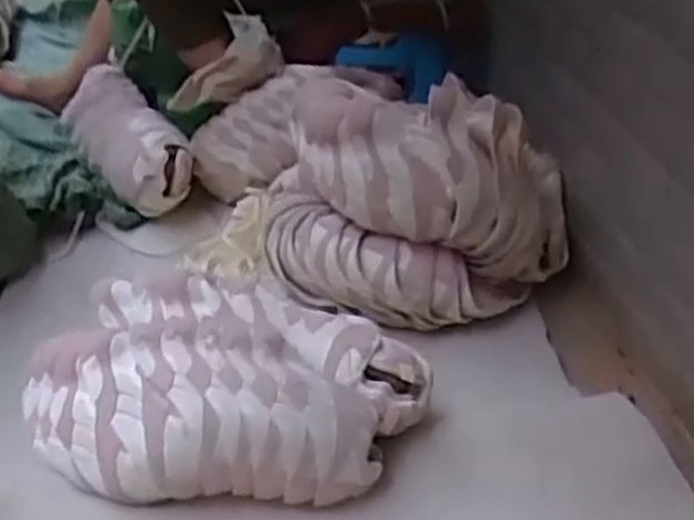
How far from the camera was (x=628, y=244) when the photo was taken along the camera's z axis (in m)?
1.175

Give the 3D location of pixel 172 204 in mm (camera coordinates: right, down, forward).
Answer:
(-290, -91, 1516)

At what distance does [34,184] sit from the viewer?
1662 millimetres

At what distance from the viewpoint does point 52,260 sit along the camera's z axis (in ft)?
4.815

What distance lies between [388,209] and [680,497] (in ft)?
1.729

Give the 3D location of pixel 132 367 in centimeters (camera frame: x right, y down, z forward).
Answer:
(-23.2, 11.8, 97.3)

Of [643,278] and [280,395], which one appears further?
[643,278]

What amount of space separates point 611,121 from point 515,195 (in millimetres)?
192

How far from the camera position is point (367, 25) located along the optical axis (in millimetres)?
1839

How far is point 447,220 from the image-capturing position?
116.3 cm

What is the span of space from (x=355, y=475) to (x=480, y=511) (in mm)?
169

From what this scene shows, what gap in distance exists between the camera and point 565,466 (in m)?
1.043

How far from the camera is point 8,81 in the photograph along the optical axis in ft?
6.484

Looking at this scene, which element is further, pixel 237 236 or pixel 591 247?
pixel 237 236

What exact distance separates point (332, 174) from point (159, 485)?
0.490 metres

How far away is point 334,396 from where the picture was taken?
0.933m

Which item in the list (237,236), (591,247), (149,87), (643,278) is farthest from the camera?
(149,87)

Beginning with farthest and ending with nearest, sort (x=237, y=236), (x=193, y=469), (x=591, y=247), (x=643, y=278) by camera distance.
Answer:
(x=237, y=236) → (x=591, y=247) → (x=643, y=278) → (x=193, y=469)

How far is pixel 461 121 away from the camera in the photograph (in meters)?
1.208

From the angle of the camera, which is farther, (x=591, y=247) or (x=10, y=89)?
(x=10, y=89)

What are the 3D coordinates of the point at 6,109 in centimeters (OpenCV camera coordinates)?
(-73.5, -32.2, 199.9)

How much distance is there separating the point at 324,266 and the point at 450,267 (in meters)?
0.177

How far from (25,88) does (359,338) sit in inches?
50.47
